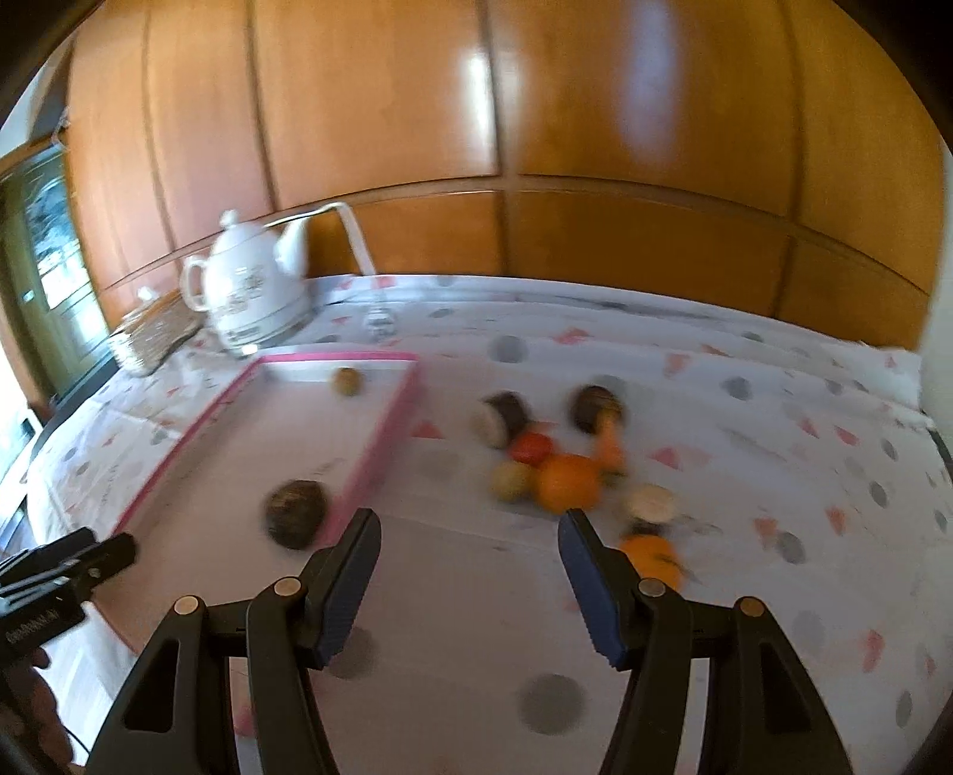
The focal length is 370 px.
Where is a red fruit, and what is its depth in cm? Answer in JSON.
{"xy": [530, 448], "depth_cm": 23.5}
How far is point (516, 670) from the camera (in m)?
0.14
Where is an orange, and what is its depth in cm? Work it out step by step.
Pixel: (567, 483)
Endpoints: (536, 484), (600, 484)
Apparent size = 600 - 536 = 64 px
Physical size ≈ 3.8 cm
Distance = focal length * physical size / apparent size = 370 * 3.8 / 64 = 22.0 cm
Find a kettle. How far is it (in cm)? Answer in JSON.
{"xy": [256, 300], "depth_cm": 39.6}
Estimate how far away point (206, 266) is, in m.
0.38
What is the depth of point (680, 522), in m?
0.20
